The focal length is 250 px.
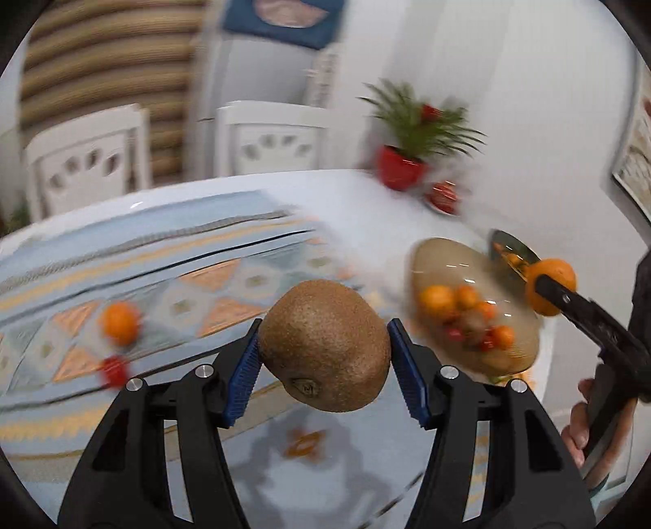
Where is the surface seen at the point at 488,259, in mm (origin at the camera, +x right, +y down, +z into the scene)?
(317, -3, 418)

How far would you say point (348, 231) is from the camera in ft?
1.582

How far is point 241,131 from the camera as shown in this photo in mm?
573

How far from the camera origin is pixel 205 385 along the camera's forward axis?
65mm

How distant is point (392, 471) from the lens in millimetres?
171

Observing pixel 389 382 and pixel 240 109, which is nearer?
pixel 389 382

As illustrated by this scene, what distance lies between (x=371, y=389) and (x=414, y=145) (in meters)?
0.722

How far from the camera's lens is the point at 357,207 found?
57.3 cm

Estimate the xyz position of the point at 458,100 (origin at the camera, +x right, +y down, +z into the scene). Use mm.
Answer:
(431, -519, 610)

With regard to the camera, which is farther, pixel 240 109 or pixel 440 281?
pixel 240 109

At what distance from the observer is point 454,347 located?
0.251 metres

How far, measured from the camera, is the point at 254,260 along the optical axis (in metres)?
0.333

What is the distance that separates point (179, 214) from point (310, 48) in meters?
1.030

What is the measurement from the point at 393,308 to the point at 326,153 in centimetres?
62.2

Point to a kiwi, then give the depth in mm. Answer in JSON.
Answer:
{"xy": [325, 346], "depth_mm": 86}

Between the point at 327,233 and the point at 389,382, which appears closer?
the point at 389,382

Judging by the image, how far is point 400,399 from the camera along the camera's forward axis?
23.5 cm

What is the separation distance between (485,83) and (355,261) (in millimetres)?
722
